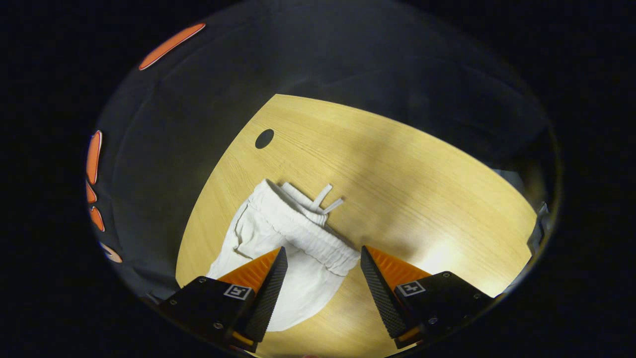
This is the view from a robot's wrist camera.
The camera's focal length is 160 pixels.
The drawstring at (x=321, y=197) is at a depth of 8.3 in.
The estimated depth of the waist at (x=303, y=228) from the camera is 7.4 in.
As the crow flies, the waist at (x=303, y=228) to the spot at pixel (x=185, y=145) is 14.7 in.
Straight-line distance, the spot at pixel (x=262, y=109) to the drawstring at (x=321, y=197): 14.2 in.
